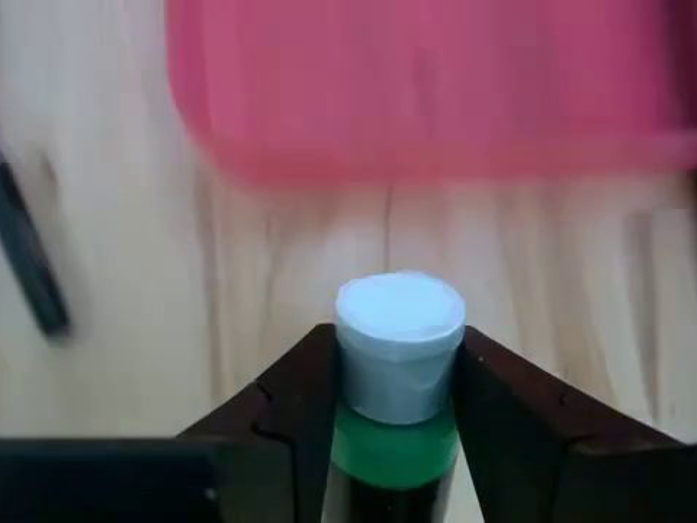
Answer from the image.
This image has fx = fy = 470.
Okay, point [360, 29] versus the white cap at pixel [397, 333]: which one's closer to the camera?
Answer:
I'd say the white cap at pixel [397, 333].
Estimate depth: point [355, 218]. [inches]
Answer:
Point [355, 218] sits about 7.9 in away.
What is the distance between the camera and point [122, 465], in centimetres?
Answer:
I'd estimate 3.5 cm.
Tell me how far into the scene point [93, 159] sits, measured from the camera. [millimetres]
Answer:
Roughly 181 mm from the viewpoint.
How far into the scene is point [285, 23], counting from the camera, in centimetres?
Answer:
Point [285, 23] sits about 20.5 cm away.
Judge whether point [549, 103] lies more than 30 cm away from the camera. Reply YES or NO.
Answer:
NO
